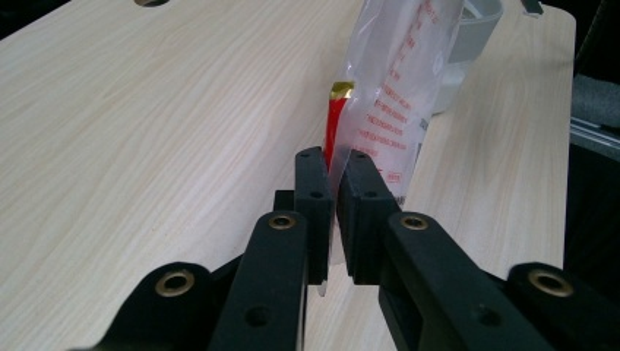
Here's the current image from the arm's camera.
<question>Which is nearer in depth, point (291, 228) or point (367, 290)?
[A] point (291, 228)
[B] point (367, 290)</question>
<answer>[A]</answer>
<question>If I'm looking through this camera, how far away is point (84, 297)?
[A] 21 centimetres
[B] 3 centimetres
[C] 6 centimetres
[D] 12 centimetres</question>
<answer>[A]</answer>
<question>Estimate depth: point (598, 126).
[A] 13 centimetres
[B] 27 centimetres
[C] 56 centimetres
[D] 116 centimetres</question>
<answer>[D]</answer>
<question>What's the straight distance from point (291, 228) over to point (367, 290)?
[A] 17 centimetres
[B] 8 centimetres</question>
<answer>[A]</answer>
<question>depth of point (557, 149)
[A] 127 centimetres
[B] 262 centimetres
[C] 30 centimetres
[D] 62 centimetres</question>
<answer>[C]</answer>
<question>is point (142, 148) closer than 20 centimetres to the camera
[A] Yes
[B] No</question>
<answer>[B]</answer>
